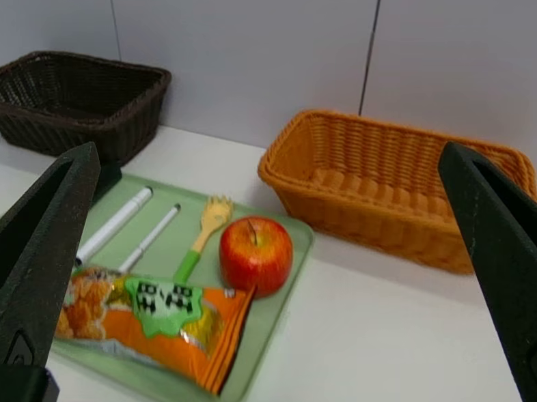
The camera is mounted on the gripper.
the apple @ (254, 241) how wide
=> 0.072 m
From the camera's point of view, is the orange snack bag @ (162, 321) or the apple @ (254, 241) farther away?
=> the apple
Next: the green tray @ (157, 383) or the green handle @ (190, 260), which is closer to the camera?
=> the green tray
